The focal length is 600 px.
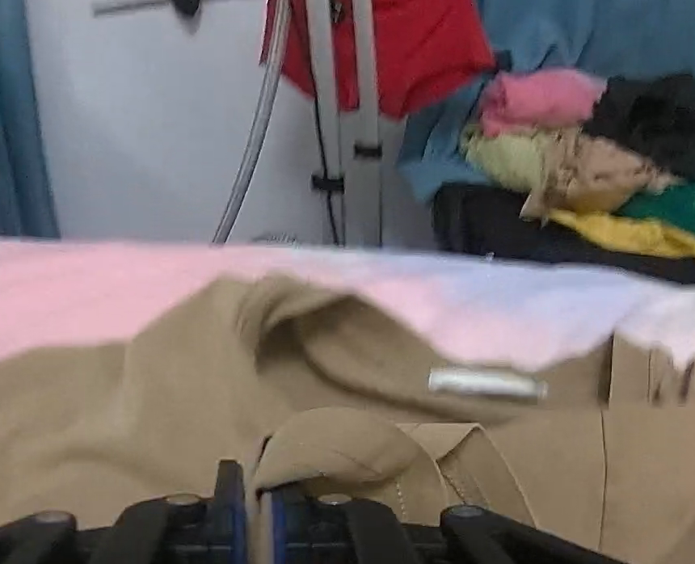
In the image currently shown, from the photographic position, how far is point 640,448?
0.614 feet

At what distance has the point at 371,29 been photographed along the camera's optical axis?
3.120 ft

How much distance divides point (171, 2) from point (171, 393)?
1.366m

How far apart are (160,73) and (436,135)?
28.60 inches

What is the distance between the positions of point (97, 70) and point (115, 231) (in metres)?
0.465

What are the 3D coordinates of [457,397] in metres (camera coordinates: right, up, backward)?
(0.049, -0.050, -0.258)

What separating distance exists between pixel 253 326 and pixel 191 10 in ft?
4.267

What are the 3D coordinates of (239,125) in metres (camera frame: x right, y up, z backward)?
(-0.257, 0.389, -1.430)

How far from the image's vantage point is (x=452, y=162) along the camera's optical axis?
3.719ft

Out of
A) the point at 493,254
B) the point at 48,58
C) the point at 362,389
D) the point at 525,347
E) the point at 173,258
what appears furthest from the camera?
the point at 48,58

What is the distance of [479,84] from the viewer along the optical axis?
1127mm

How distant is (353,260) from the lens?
0.398 metres

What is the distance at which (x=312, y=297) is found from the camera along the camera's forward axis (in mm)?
268

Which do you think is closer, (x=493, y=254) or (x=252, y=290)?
(x=252, y=290)

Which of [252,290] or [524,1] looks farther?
[524,1]

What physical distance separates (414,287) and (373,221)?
76.1 centimetres

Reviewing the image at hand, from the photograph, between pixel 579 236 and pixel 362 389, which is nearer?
pixel 362 389

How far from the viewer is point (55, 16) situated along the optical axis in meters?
1.360

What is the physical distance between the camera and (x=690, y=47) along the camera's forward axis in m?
1.150

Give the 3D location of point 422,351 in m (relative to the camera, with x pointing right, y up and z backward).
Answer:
(0.035, -0.032, -0.279)

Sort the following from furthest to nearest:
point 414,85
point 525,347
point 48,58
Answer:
1. point 48,58
2. point 414,85
3. point 525,347

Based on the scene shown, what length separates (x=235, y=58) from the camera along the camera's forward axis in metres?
1.365

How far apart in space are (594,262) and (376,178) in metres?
0.436
